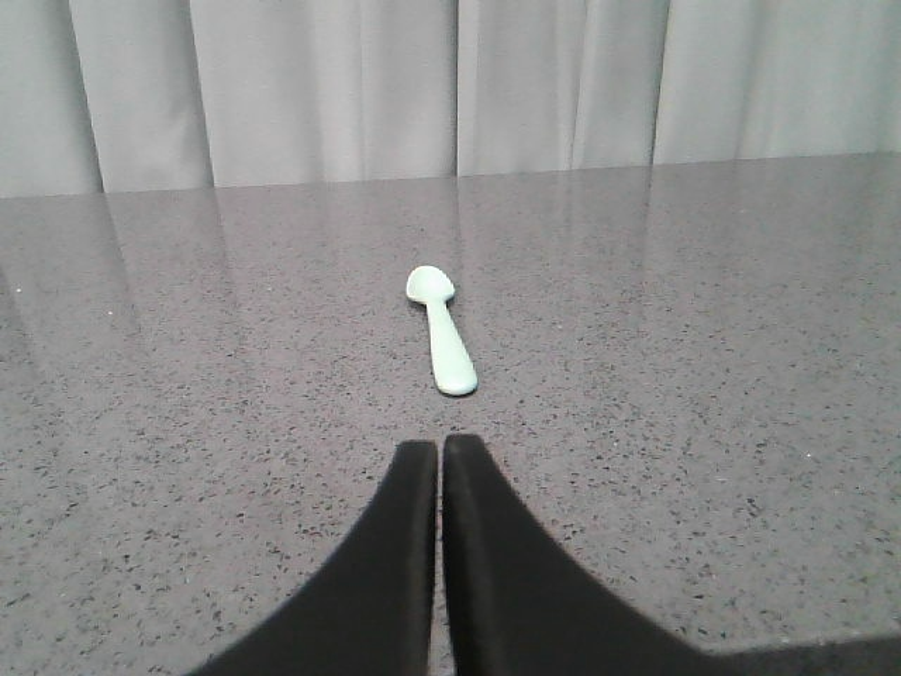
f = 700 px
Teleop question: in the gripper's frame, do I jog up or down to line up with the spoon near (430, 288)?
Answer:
down
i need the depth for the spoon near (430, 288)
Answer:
46.6 cm
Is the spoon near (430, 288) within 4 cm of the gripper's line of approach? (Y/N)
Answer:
N
